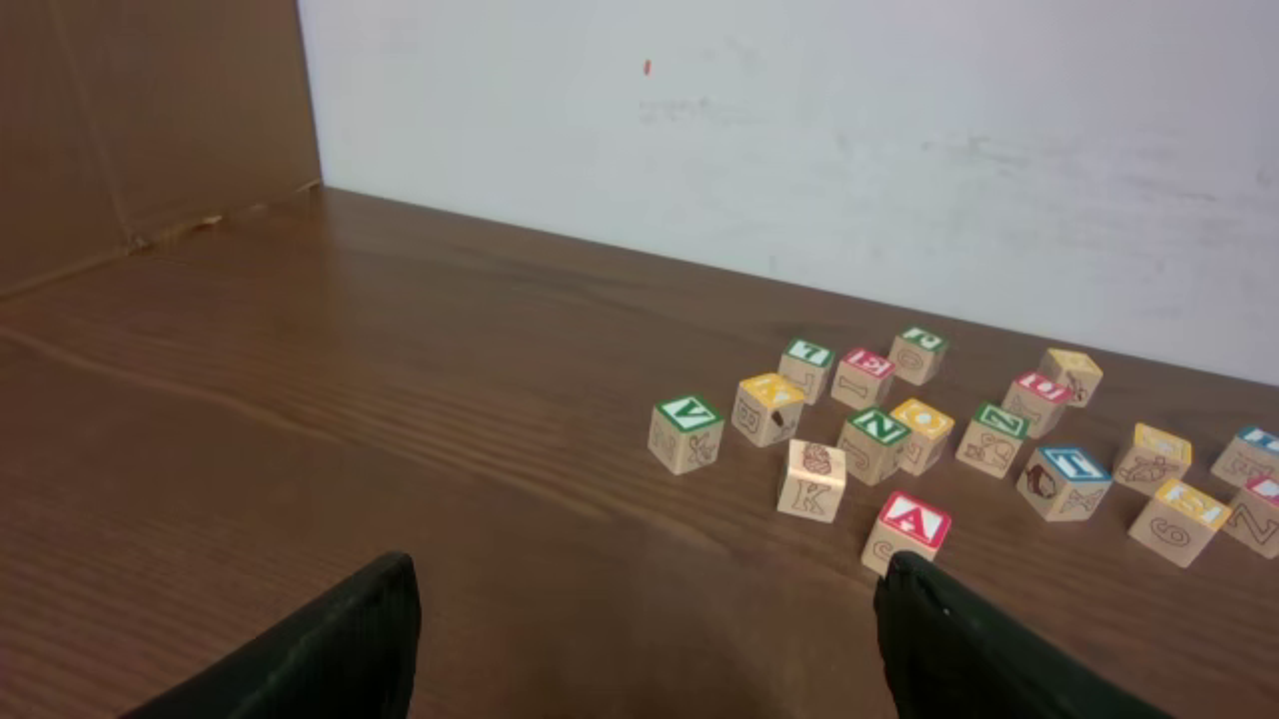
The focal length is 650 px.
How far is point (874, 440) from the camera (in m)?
0.365
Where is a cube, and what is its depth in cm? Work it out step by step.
Position in the image: (1180, 522)
Edge pixels: (1160, 554), (1199, 492)
Apparent size = √((1199 − 1160)² + (554 − 492)²) = 73 px
True size ≈ 4.0 cm
Depth = focal length × true size / apparent size = 650 × 4.0 / 73 = 35.6 cm
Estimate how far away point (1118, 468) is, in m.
0.403
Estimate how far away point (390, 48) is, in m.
0.617
